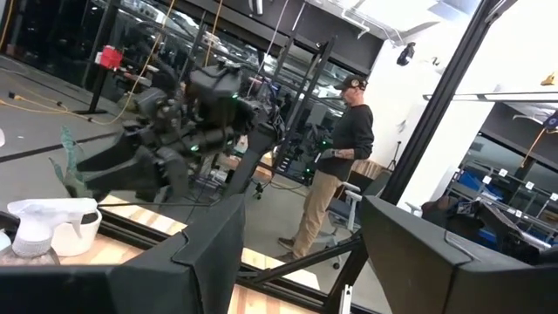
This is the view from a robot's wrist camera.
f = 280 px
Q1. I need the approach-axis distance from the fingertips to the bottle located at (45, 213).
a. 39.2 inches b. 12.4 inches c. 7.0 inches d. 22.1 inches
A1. c. 7.0 inches

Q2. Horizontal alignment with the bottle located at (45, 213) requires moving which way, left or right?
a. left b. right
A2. a. left

